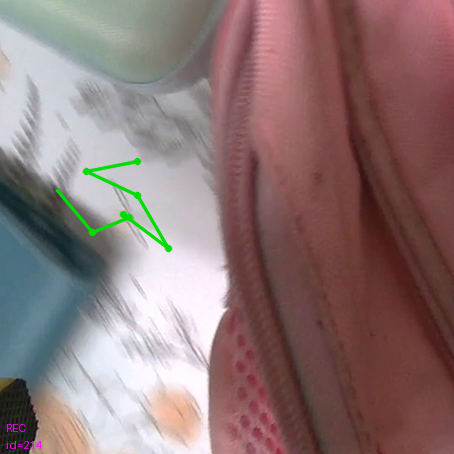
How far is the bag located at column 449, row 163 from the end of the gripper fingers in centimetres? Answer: ~5.7 centimetres
